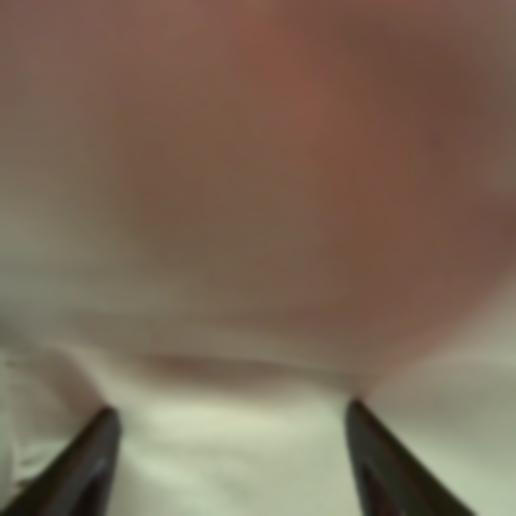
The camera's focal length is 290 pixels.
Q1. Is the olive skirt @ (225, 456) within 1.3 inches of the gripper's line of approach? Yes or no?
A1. yes

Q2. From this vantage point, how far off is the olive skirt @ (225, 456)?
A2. 4.1 inches

